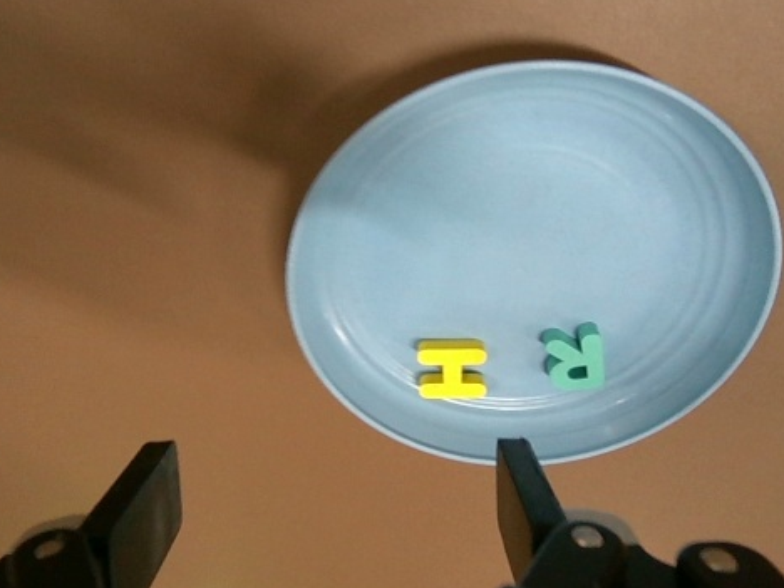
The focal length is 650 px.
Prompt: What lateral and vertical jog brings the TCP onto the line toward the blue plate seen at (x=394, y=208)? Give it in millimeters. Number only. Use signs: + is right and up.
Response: +18, +52

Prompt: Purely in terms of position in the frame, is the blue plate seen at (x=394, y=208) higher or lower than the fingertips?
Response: higher

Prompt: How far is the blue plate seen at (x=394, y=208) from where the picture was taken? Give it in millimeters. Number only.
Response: 266

